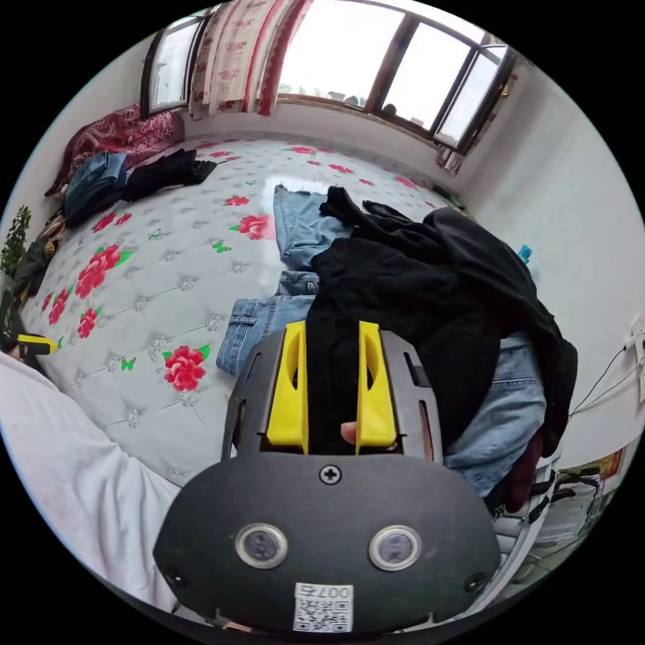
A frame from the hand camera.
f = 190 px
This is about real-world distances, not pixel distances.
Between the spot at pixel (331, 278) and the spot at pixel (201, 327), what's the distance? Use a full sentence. Taking depth into account, the spot at pixel (331, 278) and the spot at pixel (201, 327) are 0.232 meters apart.
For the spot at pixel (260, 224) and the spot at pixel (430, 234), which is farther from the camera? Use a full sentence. As for the spot at pixel (260, 224) and the spot at pixel (430, 234), the farther away is the spot at pixel (260, 224).
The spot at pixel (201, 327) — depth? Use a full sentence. From the look of it, the spot at pixel (201, 327) is 0.276 meters from the camera.
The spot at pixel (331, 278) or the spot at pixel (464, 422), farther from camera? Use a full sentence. Given the spot at pixel (331, 278) and the spot at pixel (464, 422), the farther one from the lens is the spot at pixel (331, 278).
